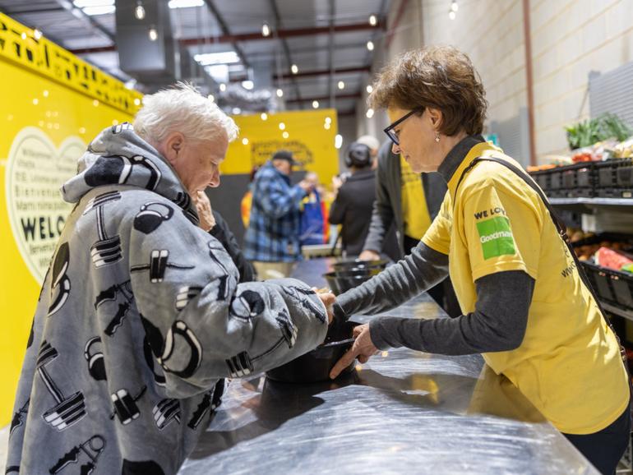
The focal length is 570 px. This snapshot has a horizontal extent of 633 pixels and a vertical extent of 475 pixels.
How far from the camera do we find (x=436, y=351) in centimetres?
125

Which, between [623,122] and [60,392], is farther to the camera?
[623,122]

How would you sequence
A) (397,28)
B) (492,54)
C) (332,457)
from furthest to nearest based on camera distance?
(397,28) → (492,54) → (332,457)

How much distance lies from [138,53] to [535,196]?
345 inches

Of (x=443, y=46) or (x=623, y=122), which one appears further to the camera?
(x=623, y=122)

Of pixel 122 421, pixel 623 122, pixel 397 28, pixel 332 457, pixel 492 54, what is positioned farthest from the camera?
pixel 397 28

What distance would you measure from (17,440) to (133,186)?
66cm

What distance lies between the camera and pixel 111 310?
44.3 inches

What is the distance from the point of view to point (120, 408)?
1117mm

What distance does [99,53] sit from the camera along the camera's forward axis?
1257 centimetres

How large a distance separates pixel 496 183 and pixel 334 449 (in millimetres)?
606

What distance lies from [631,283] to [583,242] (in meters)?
1.02

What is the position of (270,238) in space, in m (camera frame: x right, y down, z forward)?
(-0.45, 0.01, 5.46)

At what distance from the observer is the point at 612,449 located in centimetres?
129

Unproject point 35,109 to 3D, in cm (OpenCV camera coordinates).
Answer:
(-209, -95, 424)

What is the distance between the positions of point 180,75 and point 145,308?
9.77 meters

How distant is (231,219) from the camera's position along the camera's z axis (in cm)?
919

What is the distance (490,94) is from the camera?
6625mm

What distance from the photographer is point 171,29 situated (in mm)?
9297

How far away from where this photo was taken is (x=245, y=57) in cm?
1398

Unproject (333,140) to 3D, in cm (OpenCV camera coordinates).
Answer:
(31, -182, 1065)

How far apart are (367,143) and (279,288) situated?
396cm

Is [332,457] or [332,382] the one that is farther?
[332,382]
